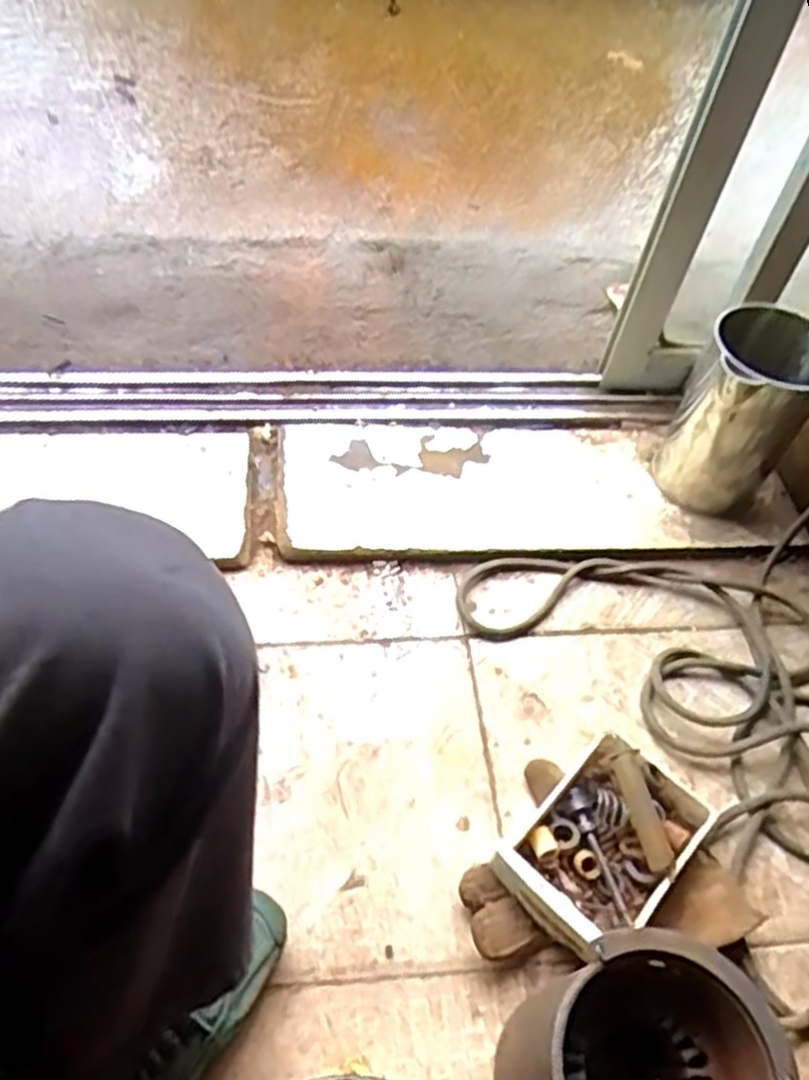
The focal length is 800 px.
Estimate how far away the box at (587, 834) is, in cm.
70.0
